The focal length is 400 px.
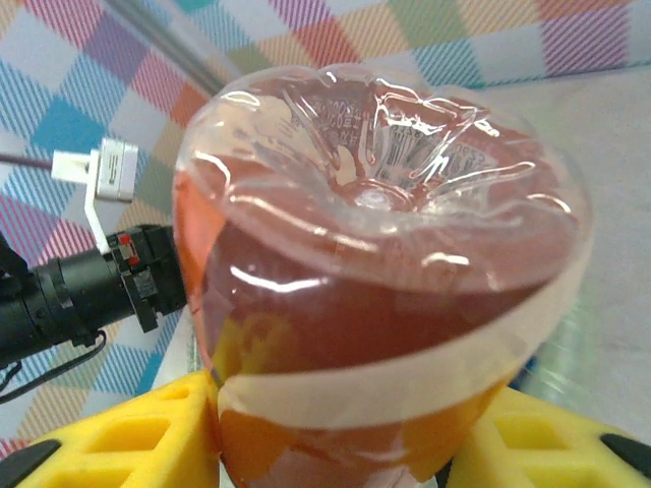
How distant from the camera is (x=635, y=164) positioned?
1.451 ft

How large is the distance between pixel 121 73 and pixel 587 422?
824mm

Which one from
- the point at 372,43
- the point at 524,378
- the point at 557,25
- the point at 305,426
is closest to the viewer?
the point at 305,426

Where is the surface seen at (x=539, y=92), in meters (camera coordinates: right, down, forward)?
(0.300, -0.210, 0.543)

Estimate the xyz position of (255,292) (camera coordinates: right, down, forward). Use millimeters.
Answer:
(-8, 6, 52)

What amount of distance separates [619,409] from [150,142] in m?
0.798

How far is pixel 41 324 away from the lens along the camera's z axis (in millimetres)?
254

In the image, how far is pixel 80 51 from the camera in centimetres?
65.1

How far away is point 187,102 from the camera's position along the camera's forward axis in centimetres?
81.1

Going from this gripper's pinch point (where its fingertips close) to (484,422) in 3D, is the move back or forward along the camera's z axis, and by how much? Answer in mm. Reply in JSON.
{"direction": "back", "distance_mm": 25}

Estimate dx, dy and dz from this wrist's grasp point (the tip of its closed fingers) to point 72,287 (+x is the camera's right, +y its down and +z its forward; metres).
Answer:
(-0.166, -0.007, 0.170)

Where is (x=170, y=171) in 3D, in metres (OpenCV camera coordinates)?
(-0.301, -0.148, 0.797)

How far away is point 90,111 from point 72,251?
0.239 metres

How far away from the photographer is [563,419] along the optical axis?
2.64 inches

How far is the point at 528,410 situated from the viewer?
7.0 cm

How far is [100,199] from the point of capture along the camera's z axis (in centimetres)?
26.8

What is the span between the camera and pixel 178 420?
0.069 m

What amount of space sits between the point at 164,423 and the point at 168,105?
0.820m

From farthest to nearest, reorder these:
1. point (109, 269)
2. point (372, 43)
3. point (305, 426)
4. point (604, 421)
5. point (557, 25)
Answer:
point (372, 43) → point (557, 25) → point (604, 421) → point (109, 269) → point (305, 426)

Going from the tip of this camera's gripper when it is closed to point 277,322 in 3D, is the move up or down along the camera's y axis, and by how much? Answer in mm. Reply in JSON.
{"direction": "up", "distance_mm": 25}

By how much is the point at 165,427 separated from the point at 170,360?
30.63 inches

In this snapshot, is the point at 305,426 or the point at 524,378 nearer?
the point at 305,426

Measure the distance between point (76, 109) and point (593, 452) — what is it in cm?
78.5

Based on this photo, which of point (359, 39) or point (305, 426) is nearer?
point (305, 426)

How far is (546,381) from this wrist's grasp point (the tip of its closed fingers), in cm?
40.6

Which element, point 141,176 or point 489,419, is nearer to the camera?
point 489,419

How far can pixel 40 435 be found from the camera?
0.659 m
